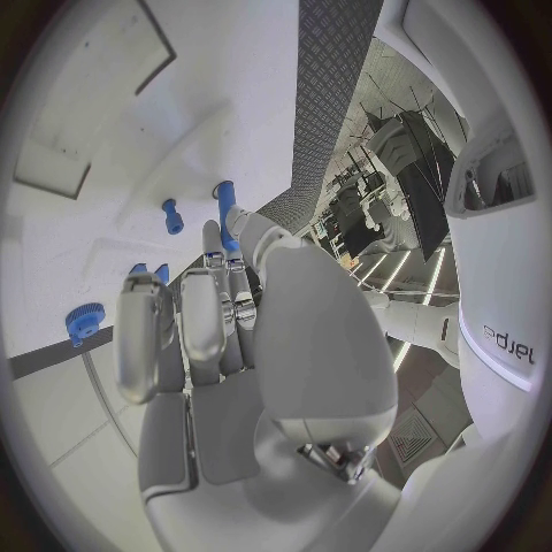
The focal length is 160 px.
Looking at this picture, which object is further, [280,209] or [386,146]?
[386,146]

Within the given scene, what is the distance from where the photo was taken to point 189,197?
0.113m

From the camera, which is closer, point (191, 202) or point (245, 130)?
point (245, 130)

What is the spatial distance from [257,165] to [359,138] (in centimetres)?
220.0

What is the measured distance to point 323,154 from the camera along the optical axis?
0.629 feet

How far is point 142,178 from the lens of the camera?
0.230 ft

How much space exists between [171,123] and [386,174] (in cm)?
299.0

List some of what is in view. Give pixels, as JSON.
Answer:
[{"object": "board", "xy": [104, 105]}]

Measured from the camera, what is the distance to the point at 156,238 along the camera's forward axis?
125mm

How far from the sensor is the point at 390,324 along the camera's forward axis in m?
0.349

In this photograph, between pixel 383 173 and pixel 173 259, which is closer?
pixel 173 259

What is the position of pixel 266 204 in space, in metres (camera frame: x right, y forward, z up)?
(-0.007, 0.233, 0.090)

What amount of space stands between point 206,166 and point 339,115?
0.506ft

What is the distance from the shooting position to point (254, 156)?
127 mm

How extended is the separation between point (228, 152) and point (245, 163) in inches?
1.03

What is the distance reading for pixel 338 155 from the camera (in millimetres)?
1680

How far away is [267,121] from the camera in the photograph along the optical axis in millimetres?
99

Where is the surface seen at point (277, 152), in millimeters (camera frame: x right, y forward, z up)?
(7, 140, 101)
